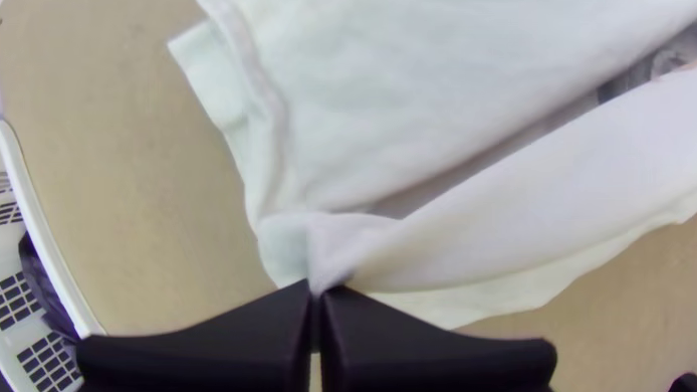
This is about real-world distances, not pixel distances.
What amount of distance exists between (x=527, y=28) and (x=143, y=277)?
268 millimetres

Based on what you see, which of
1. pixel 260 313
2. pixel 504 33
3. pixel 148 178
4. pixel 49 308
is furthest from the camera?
pixel 49 308

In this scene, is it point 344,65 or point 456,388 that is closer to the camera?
point 456,388

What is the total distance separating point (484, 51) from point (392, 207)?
83 millimetres

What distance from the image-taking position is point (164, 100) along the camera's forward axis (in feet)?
0.573

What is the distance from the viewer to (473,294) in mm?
162

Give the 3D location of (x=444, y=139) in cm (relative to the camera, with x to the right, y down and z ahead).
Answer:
(4.2, -2.4, 14.4)

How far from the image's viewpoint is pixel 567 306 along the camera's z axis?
0.168 metres

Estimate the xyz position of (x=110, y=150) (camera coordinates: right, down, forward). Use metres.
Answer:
(-0.153, -0.030, 0.185)

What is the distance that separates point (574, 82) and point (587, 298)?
12.2 centimetres

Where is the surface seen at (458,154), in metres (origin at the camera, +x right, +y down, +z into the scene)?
(0.049, -0.018, 0.147)

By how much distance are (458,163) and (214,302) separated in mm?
160

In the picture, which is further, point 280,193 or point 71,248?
point 71,248

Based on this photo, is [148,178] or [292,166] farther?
[148,178]

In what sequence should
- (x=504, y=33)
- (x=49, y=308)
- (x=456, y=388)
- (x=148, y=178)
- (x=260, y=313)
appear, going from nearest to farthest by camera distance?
(x=456, y=388) < (x=260, y=313) < (x=504, y=33) < (x=148, y=178) < (x=49, y=308)

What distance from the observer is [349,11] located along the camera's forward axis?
5.32 inches

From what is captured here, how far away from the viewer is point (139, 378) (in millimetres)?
34

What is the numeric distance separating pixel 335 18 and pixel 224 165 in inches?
3.77

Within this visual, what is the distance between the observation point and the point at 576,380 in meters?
0.178

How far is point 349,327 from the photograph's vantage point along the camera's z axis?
0.064 m

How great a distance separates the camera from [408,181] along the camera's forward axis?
0.151 metres

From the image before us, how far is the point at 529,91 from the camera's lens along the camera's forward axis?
0.136m
